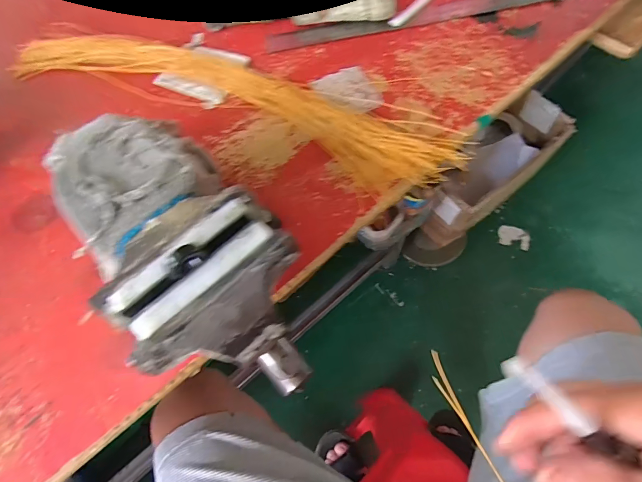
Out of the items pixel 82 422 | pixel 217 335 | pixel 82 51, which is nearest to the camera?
pixel 217 335

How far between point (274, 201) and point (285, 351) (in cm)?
16.4

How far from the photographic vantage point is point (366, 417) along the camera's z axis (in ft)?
2.618

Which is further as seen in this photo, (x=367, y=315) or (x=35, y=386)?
(x=367, y=315)

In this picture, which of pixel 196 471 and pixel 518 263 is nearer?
pixel 196 471

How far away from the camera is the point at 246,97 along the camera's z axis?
0.401m

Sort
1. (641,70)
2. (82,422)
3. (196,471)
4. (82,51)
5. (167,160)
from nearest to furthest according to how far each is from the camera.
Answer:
(167,160) → (82,422) → (196,471) → (82,51) → (641,70)

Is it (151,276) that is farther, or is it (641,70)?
(641,70)

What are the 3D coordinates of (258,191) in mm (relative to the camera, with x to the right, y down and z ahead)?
(-60, -48, 353)

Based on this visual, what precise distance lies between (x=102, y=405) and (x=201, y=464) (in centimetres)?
15.8

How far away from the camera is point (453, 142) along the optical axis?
0.351 metres

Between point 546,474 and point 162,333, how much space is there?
7.77 inches

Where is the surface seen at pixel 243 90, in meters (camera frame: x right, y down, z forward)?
(-0.086, -0.167, 0.405)

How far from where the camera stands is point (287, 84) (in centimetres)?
39.7

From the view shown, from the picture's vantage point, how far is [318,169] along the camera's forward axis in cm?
36.0

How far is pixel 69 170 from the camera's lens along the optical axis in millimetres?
238

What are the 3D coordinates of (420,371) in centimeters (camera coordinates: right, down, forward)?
(27.0, 35.5, 98.6)

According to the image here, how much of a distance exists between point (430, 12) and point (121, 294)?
1.489 feet

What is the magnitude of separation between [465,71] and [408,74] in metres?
0.061

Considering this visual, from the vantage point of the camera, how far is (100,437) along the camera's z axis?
0.924ft

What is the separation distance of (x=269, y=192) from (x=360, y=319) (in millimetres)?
744

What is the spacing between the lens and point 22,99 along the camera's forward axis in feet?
1.375

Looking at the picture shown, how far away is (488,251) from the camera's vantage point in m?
1.123
